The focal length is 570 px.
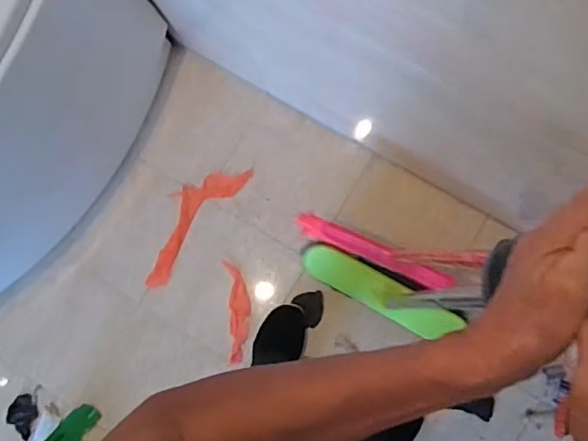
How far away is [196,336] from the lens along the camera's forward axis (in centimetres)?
130.8

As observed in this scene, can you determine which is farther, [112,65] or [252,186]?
[252,186]

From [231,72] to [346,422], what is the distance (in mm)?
1200

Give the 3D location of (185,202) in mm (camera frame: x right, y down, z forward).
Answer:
(-263, -43, 1380)

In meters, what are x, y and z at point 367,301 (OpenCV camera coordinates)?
(0.153, 0.167, 1.155)

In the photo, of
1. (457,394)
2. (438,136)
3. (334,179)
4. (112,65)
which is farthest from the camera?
(334,179)

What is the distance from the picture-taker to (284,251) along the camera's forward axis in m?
1.347

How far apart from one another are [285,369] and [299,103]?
3.555 ft

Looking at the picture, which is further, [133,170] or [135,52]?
[133,170]

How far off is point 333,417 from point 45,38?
0.919 meters

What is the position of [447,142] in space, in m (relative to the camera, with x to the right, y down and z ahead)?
(0.295, -0.148, 1.083)

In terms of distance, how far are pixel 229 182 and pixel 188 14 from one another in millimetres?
385

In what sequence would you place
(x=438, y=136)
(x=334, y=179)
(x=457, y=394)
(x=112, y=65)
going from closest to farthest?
1. (x=457, y=394)
2. (x=438, y=136)
3. (x=112, y=65)
4. (x=334, y=179)

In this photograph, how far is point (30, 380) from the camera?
1294 mm

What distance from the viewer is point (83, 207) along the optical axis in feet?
4.574

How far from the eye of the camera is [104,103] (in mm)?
1262

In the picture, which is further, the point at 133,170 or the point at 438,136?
the point at 133,170

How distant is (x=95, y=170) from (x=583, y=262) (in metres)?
1.244

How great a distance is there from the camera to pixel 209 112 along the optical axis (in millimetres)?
1408

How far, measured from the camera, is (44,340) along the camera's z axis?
4.362 feet

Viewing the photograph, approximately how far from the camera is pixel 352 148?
4.412 ft

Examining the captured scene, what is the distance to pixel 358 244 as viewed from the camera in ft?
3.678

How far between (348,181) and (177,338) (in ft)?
1.781
